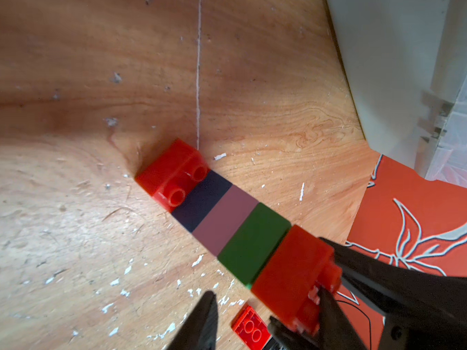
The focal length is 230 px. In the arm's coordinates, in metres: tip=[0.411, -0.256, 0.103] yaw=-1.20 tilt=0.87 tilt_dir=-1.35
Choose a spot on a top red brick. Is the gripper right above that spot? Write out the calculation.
Top red brick: pixel (289, 274)
Going straight down, the gripper lands at: (257, 295)
Gap right in the image: about 0.011 m
Gap up in the image: about 0.010 m
Image right, in the arm's axes = (cos(yaw), sin(yaw)) = (cos(-1.20), sin(-1.20)) = (0.362, -0.932)
Image up, in the arm's axes = (-sin(yaw), cos(yaw)) = (0.932, 0.362)
Move = gap right * image right + gap up * image up = 0.011 * (0.362, -0.932) + 0.010 * (0.932, 0.362) = (0.013, -0.007) m
New position = tip + move = (0.411, -0.256) + (0.013, -0.007) = (0.424, -0.263) m
Distance to move = sqrt(0.013^2 + (-0.007)^2) = 0.015 m
Lined up (within 0.02 m)? 0.015 < 0.02, so yes
